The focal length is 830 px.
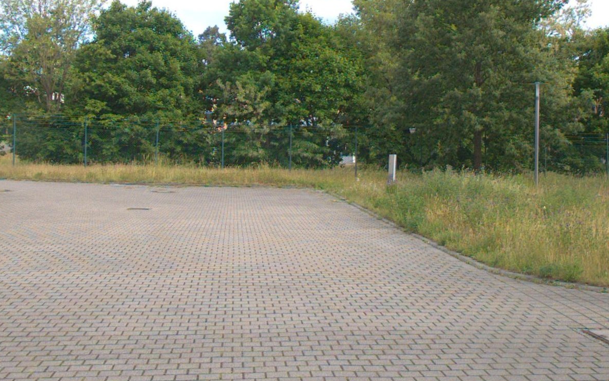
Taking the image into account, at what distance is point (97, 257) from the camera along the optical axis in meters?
11.2

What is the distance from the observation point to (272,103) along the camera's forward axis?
4960 centimetres

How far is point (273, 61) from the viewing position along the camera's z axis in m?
50.1

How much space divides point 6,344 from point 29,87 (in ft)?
161

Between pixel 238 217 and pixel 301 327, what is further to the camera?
pixel 238 217

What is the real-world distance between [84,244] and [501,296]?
6473 millimetres

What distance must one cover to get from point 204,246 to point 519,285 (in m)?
4.93

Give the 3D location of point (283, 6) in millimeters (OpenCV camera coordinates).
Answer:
(-1294, -10937, 51707)

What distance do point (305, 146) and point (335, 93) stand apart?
339cm

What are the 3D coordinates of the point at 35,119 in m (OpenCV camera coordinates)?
(-15.87, -3.98, 48.70)

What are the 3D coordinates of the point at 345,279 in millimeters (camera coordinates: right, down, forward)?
(489, 999, 9873)

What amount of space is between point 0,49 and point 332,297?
153ft

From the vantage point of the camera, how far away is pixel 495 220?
12669mm

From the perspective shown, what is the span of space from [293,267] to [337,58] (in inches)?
1542

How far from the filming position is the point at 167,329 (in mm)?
7384

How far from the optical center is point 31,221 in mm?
15795

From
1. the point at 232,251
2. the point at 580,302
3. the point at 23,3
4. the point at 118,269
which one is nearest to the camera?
the point at 580,302

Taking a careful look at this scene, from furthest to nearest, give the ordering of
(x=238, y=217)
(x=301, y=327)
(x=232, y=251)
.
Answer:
(x=238, y=217)
(x=232, y=251)
(x=301, y=327)

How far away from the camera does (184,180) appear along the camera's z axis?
1236 inches

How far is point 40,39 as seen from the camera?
48204 mm

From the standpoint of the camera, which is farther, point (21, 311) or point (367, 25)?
point (367, 25)

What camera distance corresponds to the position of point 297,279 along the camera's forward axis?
32.5 feet

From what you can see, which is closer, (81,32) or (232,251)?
(232,251)
